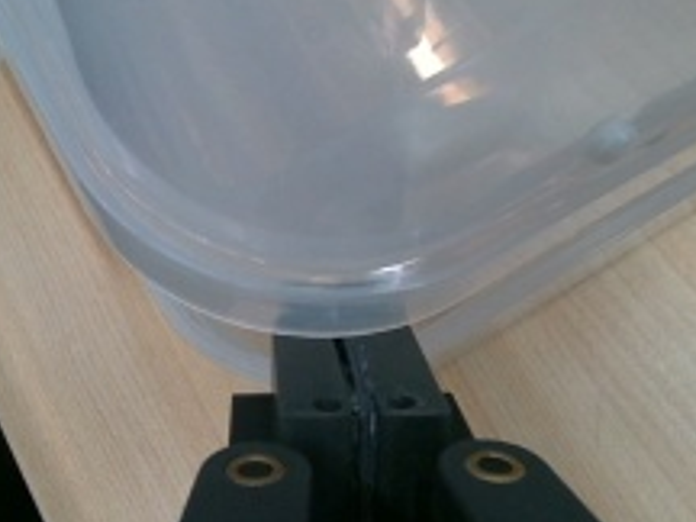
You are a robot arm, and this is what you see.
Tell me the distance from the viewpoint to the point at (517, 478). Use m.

Looks like 0.069 m.

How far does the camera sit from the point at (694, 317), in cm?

Approximately 22.5 cm.

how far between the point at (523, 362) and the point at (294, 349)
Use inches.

That's roughly 5.5 in.

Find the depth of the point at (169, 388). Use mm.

I'd say 223 mm.

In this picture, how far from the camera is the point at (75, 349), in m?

About 0.228 m.

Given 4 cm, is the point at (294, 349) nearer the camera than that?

no

